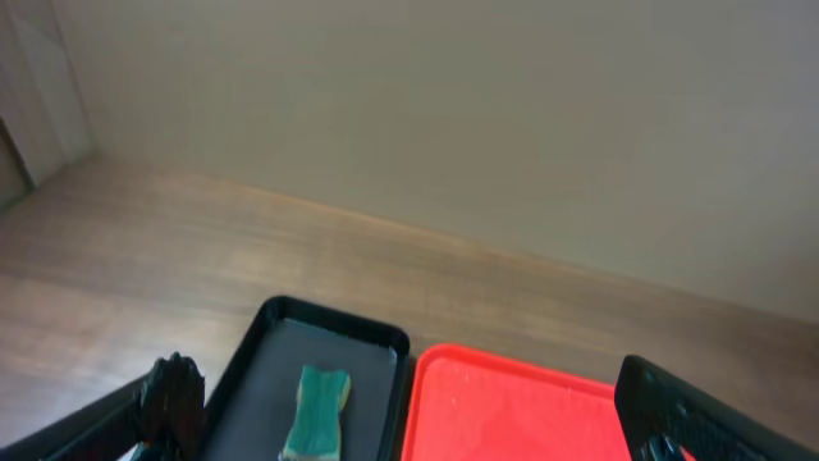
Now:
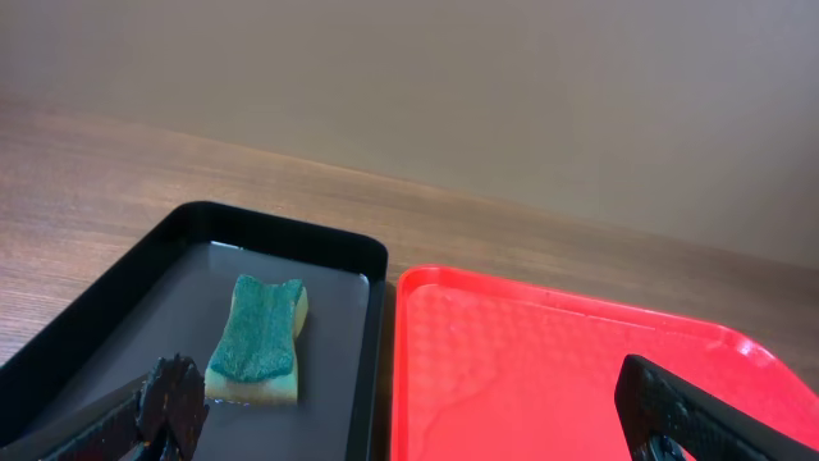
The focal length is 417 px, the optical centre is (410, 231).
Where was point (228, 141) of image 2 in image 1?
[295, 196]
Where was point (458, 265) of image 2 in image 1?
[470, 335]
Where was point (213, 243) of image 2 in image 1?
[287, 320]
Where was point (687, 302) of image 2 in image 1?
[670, 372]
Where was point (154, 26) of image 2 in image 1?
[238, 114]
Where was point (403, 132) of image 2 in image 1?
[440, 197]
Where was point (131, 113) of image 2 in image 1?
[220, 173]
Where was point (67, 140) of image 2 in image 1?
[178, 209]
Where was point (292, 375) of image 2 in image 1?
[336, 451]
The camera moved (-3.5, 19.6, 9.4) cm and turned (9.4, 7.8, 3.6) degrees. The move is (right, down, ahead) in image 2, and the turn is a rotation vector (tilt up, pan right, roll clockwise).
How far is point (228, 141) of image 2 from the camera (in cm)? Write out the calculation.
In image 1: (295, 196)
Lens distortion: small
Without the rotation = (295, 196) rotated by (-9.4, -7.8, -3.6) degrees = (231, 274)
Shift in y = 274 - 141 = 133 px
Pixels from centre = 274 - 231 = 43 px
Depth = (focal length * move down - pixels from centre * move ahead) / shift = (417 * 19.6 - 43 * 9.4) / 133 = (8173.2 - 404.2) / 133 = 7769 / 133 = 58.4 cm
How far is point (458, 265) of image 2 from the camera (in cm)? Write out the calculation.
In image 1: (470, 335)
Lens distortion: small
Without the rotation = (470, 335) rotated by (-9.4, -7.8, -3.6) degrees = (423, 407)
Shift in y = 407 - 265 = 142 px
Pixels from centre = 407 - 231 = 176 px
Depth = (focal length * move down - pixels from centre * move ahead) / shift = (417 * 19.6 - 176 * 9.4) / 142 = (8173.2 - 1654.4) / 142 = 6518.8 / 142 = 45.9 cm
